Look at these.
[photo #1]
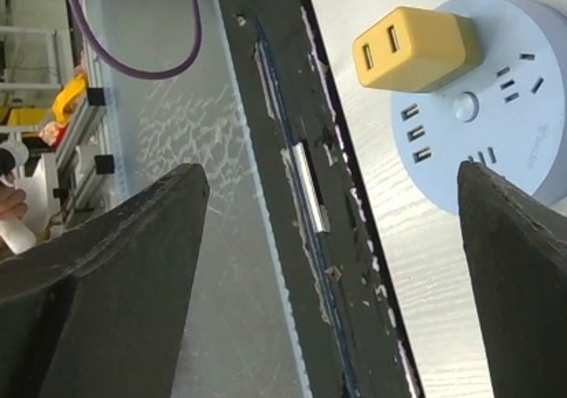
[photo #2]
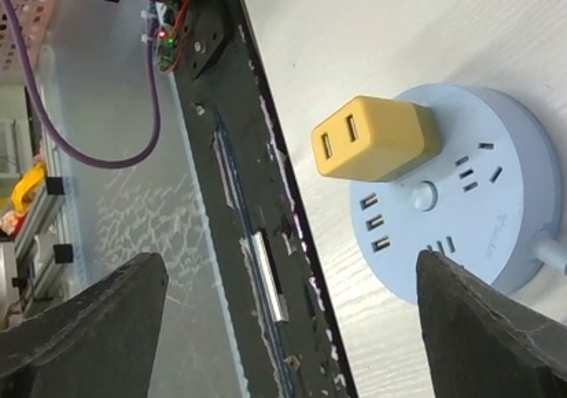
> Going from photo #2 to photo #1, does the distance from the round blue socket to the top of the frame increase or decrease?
decrease
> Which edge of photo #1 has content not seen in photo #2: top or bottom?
bottom
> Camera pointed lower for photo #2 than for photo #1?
no
